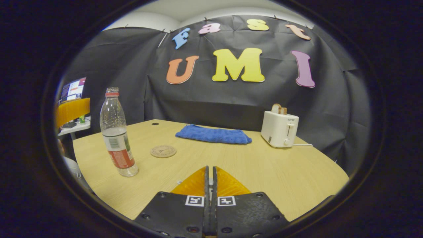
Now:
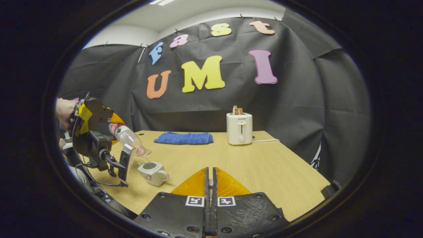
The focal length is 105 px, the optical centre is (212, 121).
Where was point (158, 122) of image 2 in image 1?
[176, 111]
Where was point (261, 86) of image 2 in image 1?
[300, 88]
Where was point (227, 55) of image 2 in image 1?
[266, 50]
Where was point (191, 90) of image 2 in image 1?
[223, 80]
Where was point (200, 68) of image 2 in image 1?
[236, 57]
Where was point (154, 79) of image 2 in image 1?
[177, 64]
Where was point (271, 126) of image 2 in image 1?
[302, 130]
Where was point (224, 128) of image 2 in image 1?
[259, 127]
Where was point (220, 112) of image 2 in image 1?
[256, 109]
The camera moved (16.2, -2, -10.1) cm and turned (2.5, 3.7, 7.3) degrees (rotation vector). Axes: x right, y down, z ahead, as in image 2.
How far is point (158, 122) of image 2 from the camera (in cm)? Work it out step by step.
Same point in image 1: (176, 111)
Lens distortion: too large to triangulate
Estimated depth ≈ 89.7 cm
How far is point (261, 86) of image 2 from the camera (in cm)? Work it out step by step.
Same point in image 1: (300, 88)
Lens distortion: too large to triangulate
Estimated depth ≈ 59.3 cm
